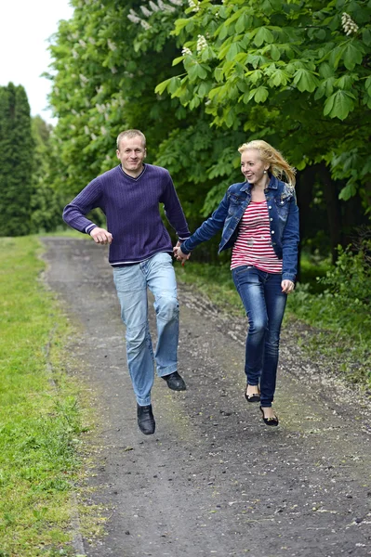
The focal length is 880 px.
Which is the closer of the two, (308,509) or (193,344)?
(308,509)

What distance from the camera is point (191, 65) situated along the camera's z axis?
8820mm

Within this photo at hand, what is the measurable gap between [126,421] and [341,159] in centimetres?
546

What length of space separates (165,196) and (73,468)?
2056 mm

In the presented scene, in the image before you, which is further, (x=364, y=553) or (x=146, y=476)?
(x=146, y=476)

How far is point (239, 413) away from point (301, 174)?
437 inches

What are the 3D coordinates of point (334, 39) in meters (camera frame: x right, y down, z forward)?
(1.45, -2.34, 8.56)

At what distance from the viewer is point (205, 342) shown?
1048cm

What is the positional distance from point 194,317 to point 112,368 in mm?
3756

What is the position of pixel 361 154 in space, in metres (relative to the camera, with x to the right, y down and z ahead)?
(2.15, -1.52, 10.70)

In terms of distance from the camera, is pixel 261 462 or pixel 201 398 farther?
pixel 201 398

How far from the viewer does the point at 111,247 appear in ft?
20.4

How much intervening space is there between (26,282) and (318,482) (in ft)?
45.3

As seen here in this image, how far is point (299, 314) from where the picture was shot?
12.5 m

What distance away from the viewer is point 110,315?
13102 mm

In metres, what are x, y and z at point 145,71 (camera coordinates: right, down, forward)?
(-0.65, -3.39, 14.29)

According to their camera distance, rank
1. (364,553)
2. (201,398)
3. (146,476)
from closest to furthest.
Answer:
(364,553) < (146,476) < (201,398)

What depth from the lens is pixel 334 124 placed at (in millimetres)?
10555

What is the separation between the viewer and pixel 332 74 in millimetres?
7844

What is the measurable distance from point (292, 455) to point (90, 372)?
11.4ft

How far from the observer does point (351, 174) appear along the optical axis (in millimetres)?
10820

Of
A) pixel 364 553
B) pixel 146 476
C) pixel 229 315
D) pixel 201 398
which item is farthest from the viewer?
pixel 229 315

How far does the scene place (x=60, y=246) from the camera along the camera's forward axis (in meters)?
34.6
